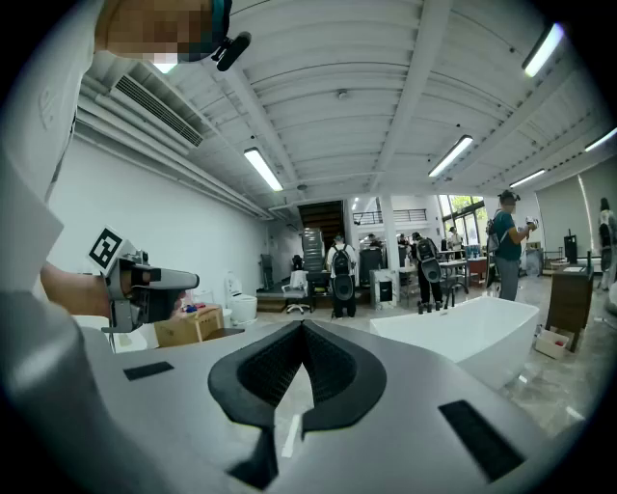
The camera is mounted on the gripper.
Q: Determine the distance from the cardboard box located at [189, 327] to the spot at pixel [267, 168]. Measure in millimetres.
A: Straight-line distance, the cardboard box located at [189, 327] to the spot at pixel [267, 168]: 2247 mm.
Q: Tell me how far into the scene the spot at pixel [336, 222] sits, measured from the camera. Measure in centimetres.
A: The spot at pixel [336, 222] is at a depth of 417.9 cm.
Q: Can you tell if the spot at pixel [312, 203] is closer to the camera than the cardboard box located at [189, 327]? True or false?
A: False.
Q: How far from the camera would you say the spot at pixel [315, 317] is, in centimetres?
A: The range from the camera to the spot at pixel [315, 317] is 268.6 cm.
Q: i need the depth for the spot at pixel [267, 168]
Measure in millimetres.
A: In this image, the depth of the spot at pixel [267, 168] is roughly 1982 mm.
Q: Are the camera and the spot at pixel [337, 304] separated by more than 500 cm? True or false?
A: False.
